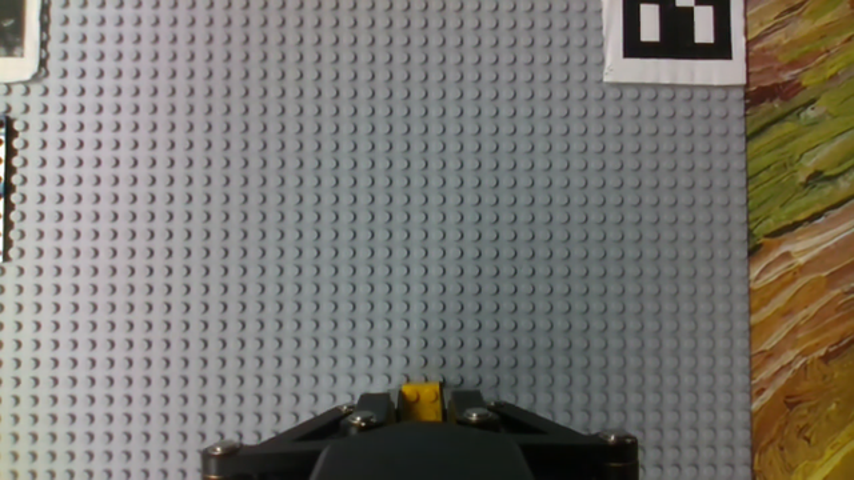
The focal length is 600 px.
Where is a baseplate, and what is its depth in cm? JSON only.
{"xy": [351, 200], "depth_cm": 26.8}
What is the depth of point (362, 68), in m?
0.27
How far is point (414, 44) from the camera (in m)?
0.27
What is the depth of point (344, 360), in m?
0.26
